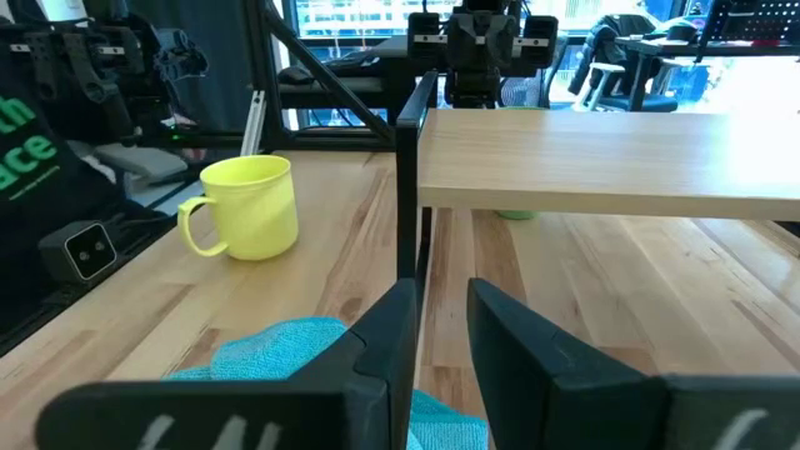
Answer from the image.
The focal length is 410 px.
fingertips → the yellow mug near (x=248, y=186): 309 millimeters
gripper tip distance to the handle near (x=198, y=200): 330 millimeters
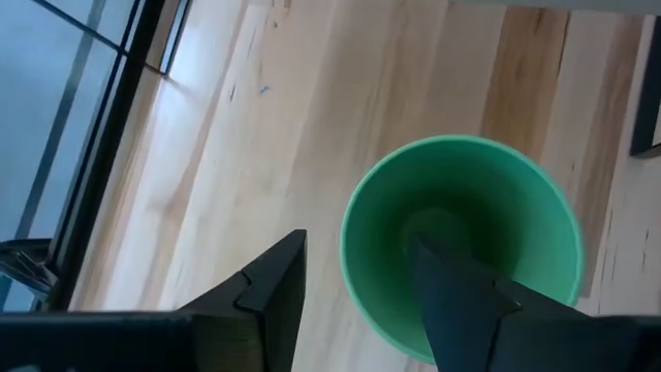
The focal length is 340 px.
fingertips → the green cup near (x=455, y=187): 87 millimeters
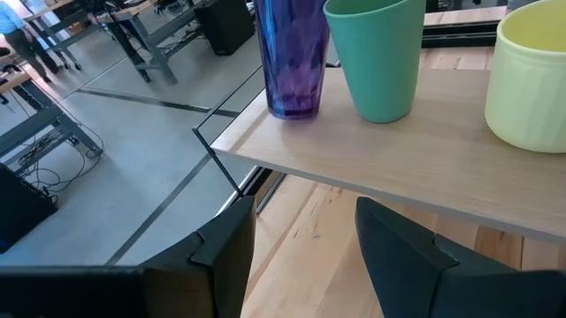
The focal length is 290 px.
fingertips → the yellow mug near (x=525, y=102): 195 millimeters
